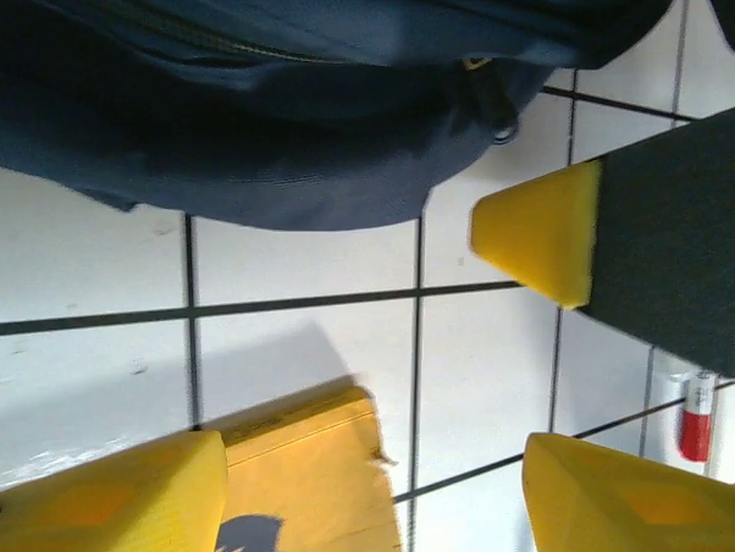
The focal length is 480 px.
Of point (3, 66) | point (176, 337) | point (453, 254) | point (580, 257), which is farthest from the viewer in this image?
point (453, 254)

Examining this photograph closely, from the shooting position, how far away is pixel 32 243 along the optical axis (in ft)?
0.477

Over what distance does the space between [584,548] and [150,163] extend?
0.139 metres

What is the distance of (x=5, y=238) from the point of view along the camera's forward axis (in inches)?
5.58

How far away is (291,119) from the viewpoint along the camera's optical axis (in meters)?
0.165

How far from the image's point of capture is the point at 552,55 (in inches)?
5.01

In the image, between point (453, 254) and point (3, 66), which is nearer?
point (3, 66)

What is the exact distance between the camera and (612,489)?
2.70 inches

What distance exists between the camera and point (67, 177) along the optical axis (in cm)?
13.4

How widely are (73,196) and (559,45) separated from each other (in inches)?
5.83

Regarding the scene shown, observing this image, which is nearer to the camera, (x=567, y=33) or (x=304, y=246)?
(x=567, y=33)

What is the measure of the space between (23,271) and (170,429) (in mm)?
71

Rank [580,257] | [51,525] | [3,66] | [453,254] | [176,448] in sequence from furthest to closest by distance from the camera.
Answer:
1. [453,254]
2. [3,66]
3. [580,257]
4. [176,448]
5. [51,525]

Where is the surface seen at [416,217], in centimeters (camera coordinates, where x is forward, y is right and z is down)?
(21.2, 2.2, -2.5)

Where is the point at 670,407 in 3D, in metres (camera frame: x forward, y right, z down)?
(0.352, 0.223, 0.097)

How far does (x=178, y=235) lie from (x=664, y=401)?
35.0 centimetres

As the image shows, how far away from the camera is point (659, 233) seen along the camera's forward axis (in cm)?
10.4

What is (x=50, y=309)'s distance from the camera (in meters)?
0.150

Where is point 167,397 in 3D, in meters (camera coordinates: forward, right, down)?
(0.171, -0.071, 0.043)

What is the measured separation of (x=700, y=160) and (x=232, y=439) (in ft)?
0.543

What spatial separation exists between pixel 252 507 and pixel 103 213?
0.387ft

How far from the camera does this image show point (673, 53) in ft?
0.984

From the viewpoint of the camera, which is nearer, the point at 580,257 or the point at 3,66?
the point at 580,257
